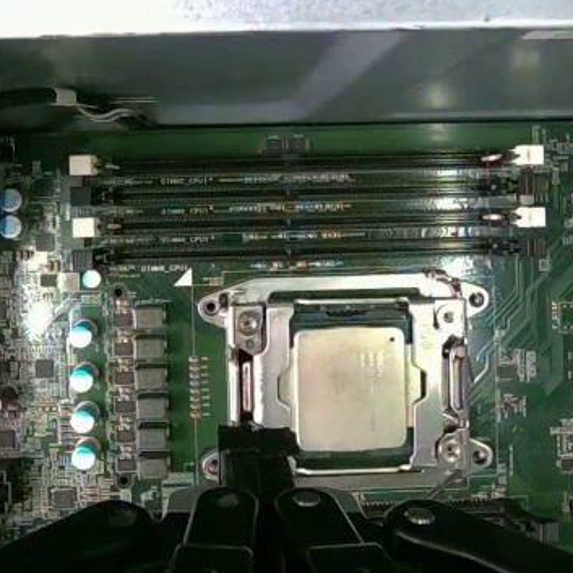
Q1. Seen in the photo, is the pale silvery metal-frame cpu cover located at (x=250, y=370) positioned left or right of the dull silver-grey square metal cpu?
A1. left

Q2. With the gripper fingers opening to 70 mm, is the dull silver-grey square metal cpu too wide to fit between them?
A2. no

